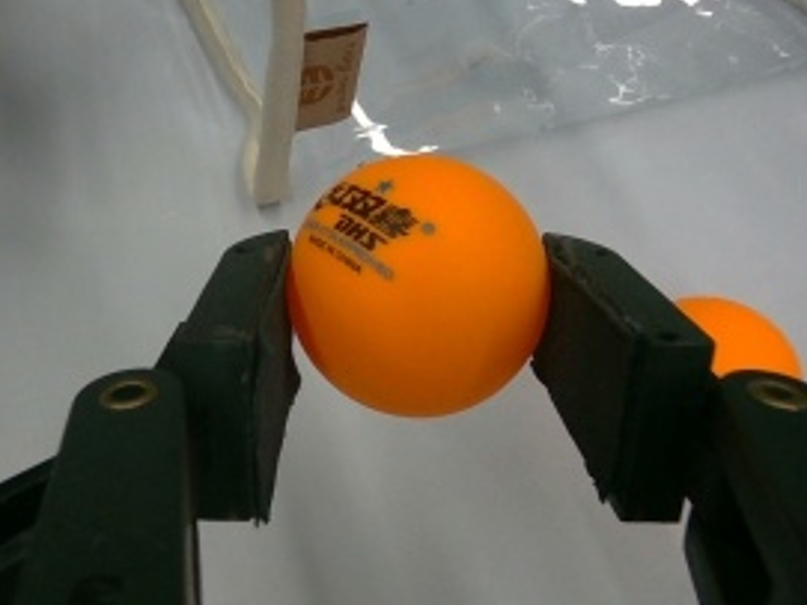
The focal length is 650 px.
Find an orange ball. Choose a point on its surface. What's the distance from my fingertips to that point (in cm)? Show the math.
Where the fingertips would meet: at (413, 284), depth ≈ 11.2 cm
Orange ball: at (418, 263), depth ≈ 7.0 cm
Forward = object depth − fingertip depth = 7.0 − 11.2 = -4.2 cm
Right of the fingertips ≈ -0.3 cm
Down from the fingertips ≈ -0.5 cm
Distance = √(forward² + right² + down²) = √((-4.2)² + (-0.3)² + (-0.5)²) = 4.2 cm
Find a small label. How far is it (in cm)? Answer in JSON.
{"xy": [335, 46], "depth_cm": 15.2}
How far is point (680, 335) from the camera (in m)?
0.07
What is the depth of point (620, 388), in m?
0.07
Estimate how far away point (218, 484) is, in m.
0.07
